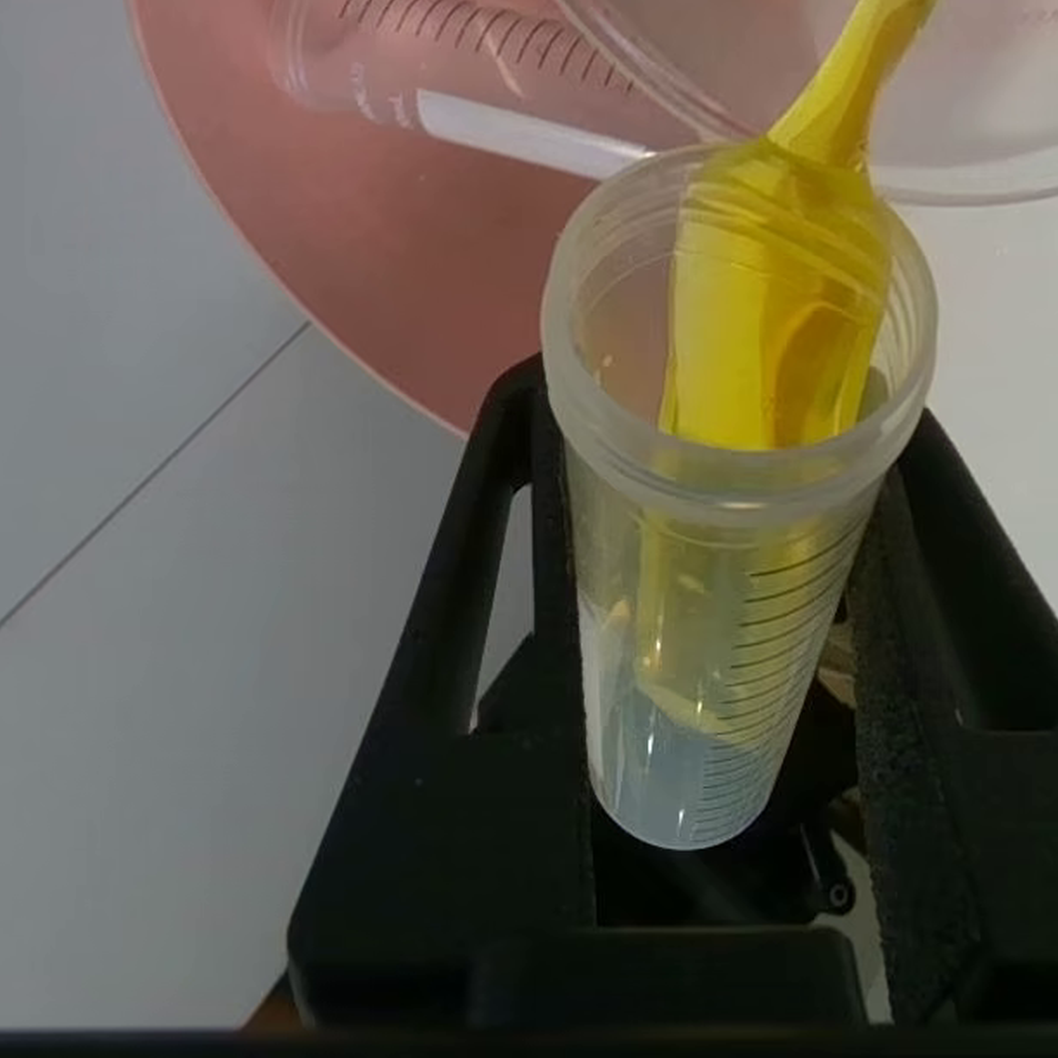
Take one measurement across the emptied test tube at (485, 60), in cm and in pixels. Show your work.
Actual span ≈ 2.8 cm
Opposite edges: (465, 144), (499, 7)
Span in the image = √((499 - 465)² + (144 - 7)²) = 141 px
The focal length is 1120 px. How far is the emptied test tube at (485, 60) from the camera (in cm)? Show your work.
Distance = focal length × actual span / span in the image = 1120 × 2.8 / 141 = 22.2 cm
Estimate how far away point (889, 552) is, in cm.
9.9
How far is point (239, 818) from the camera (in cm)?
55.2
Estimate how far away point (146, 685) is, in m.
0.442
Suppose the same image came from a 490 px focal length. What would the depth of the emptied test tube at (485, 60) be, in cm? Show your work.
Distance = focal length × actual span / span in the image = 490 × 2.8 / 141 = 9.7 cm
